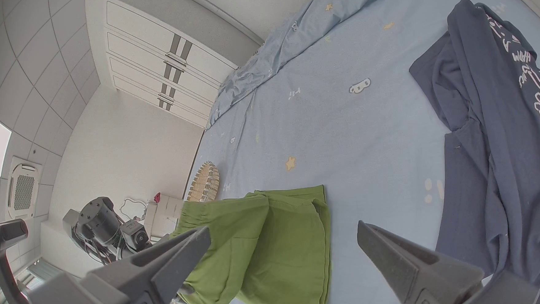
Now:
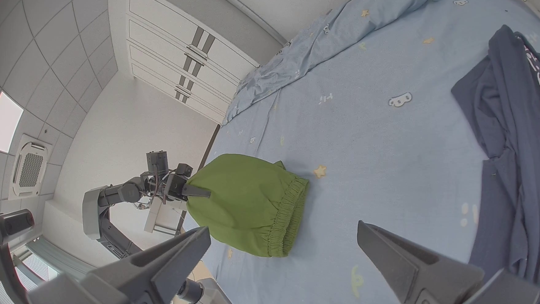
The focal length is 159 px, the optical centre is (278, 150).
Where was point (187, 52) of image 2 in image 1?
[166, 60]
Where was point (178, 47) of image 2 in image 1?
[157, 55]
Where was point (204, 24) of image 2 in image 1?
[180, 31]
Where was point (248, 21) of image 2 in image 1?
[224, 24]
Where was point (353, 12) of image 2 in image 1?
[319, 7]
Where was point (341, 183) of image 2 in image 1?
[308, 171]
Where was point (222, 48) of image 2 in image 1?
[200, 53]
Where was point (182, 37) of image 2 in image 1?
[160, 45]
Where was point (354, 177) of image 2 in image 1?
[319, 164]
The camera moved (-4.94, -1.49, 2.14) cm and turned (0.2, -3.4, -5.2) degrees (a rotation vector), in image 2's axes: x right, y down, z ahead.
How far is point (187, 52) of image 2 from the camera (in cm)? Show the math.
In image 1: (166, 60)
Lens distortion: too large to triangulate
Depth ~ 132.2 cm
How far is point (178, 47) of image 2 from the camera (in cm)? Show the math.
In image 1: (157, 55)
Lens distortion: too large to triangulate
Depth ~ 127.0 cm
